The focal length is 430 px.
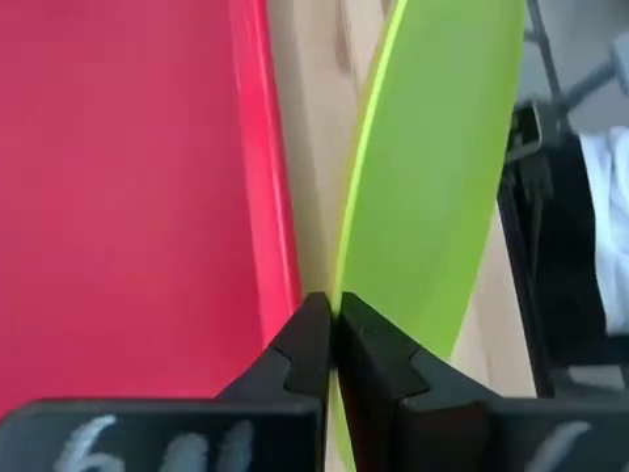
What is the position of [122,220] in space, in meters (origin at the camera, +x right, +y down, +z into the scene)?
(-0.117, -0.009, 0.254)

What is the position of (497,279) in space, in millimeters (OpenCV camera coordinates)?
(164, 40, 388)

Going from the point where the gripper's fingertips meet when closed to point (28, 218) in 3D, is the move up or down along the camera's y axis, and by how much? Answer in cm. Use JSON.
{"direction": "up", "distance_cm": 3.0}

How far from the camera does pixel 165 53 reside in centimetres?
29.1

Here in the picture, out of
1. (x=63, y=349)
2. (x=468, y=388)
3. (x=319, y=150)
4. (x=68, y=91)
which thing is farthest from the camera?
(x=319, y=150)

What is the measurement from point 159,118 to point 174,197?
5.5 cm

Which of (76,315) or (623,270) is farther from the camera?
(623,270)

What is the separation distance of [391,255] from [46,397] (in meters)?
0.203

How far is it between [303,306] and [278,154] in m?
0.211

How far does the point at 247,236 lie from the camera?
0.945ft

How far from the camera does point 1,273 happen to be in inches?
8.66

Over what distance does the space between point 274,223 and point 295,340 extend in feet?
0.695

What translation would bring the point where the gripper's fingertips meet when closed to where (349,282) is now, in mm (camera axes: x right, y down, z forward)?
(4, -8, 2)

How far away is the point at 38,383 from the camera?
217mm

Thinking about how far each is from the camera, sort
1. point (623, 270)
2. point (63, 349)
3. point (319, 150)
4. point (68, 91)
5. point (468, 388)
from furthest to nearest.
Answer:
point (623, 270) → point (319, 150) → point (68, 91) → point (63, 349) → point (468, 388)

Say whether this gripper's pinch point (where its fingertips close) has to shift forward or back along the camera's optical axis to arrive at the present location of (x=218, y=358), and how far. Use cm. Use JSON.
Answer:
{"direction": "forward", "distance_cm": 15.2}

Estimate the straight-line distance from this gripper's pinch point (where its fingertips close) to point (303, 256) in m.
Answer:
0.194

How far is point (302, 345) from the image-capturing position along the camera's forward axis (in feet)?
0.242

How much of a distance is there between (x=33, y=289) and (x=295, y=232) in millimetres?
165

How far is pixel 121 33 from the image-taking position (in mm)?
280

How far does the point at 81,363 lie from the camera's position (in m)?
0.227

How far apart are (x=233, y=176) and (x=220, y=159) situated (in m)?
0.015

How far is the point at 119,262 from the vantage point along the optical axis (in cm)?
24.8

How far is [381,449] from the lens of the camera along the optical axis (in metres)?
0.067

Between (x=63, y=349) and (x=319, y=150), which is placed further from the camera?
(x=319, y=150)

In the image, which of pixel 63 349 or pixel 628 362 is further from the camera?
pixel 628 362

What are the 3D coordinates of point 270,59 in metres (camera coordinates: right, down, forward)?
(-0.032, -0.127, 0.305)
